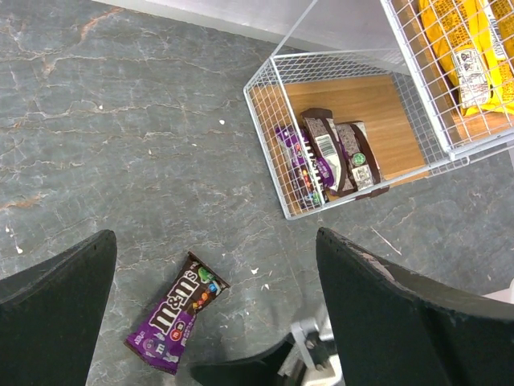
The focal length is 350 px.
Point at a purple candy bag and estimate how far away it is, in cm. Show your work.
Pixel: (155, 342)
Opposite edges: (145, 362), (211, 271)
Span in pixels = √((211 − 145)² + (362 − 271)²) = 112 px
Real span ≈ 11.5 cm
Distance from the camera = focal length × real span / span in pixels = 350 × 11.5 / 112 = 35.9 cm
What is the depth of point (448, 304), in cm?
7.1
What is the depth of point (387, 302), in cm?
8.6
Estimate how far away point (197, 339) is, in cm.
39.5
